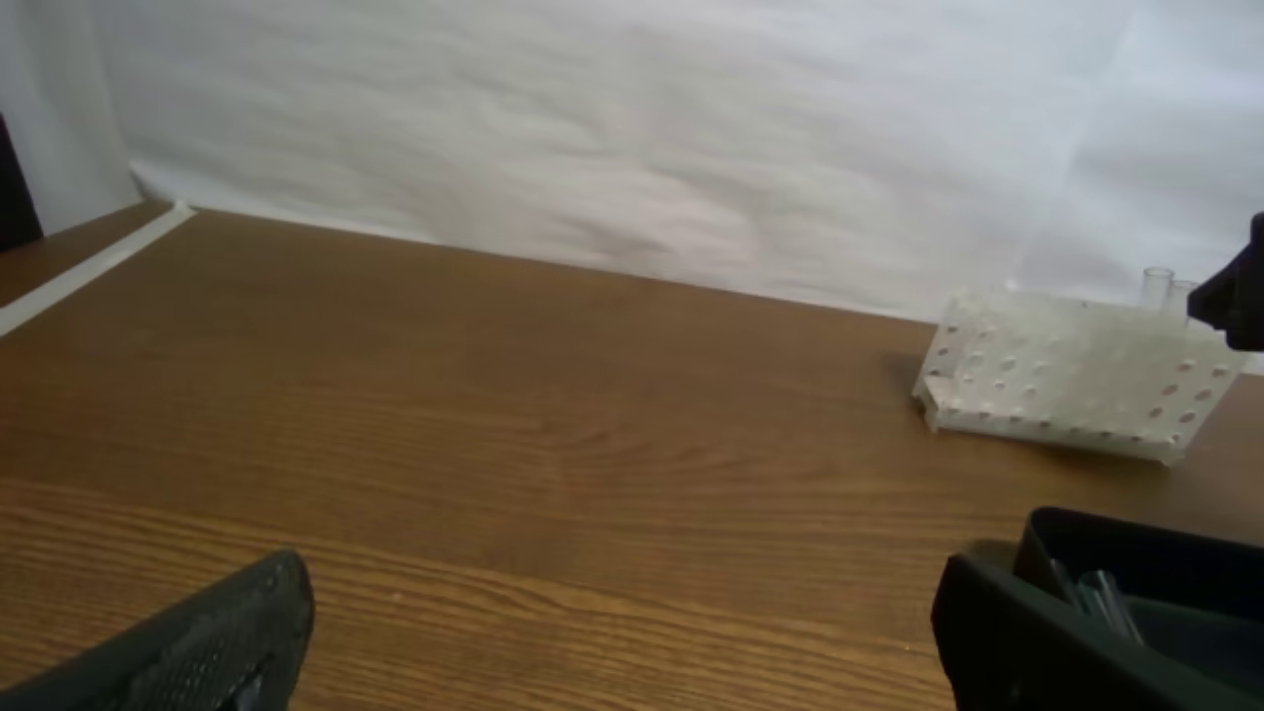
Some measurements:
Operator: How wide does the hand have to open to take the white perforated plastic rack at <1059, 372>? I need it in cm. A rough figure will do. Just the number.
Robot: 10
